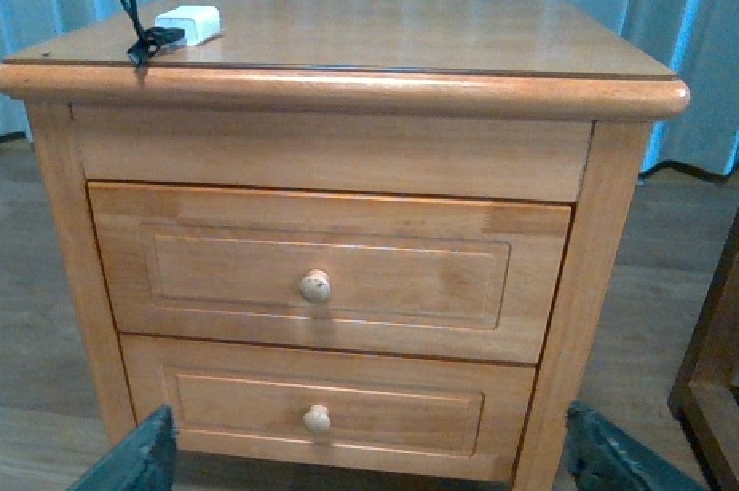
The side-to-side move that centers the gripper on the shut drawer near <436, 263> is 9.1 cm to the right.
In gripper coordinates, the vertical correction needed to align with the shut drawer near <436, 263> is 17.0 cm down.
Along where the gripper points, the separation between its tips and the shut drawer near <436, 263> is 36.3 cm.
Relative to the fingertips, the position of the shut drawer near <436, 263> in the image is higher.
